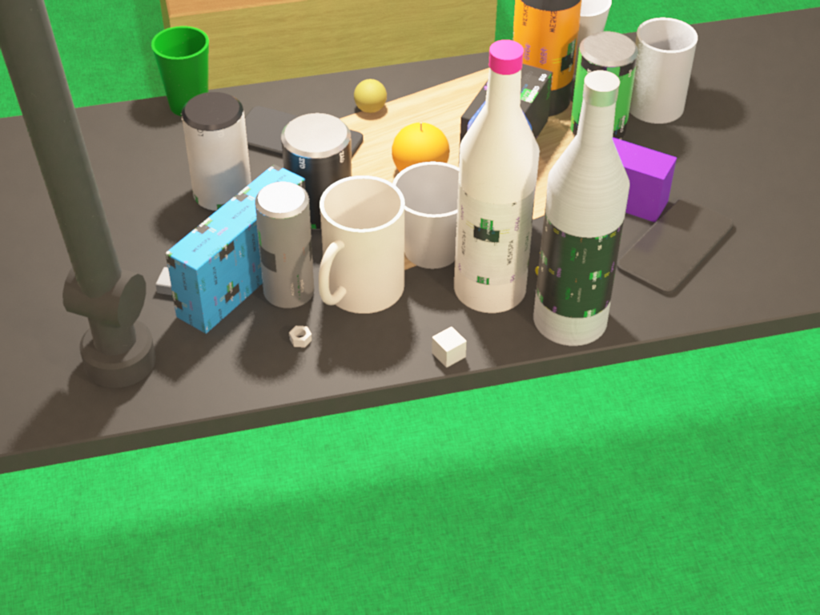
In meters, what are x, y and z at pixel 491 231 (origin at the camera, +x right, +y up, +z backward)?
(0.080, 0.075, -1.304)

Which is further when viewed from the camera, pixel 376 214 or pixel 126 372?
pixel 376 214

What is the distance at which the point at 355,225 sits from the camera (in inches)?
55.22

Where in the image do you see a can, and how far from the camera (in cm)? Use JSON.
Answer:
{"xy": [317, 156], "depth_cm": 139.3}

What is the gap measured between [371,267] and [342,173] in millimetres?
139

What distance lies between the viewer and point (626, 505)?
2.349 m

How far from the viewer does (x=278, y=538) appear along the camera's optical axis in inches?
90.40

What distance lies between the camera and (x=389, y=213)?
1.378 meters

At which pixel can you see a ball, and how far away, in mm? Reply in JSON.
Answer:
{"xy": [370, 95], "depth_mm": 1590}

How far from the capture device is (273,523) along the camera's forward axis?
2318mm

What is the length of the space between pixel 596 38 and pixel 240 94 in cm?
44.2

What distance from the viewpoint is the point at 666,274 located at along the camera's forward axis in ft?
4.645

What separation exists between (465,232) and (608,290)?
152mm

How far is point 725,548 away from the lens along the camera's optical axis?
7.503ft

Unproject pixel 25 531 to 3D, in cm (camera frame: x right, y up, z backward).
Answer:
(-66.5, -38.7, -230.3)

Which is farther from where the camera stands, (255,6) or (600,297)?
(255,6)

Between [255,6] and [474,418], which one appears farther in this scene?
[255,6]

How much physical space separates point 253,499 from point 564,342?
3.712ft

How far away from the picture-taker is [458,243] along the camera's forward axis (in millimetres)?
1351
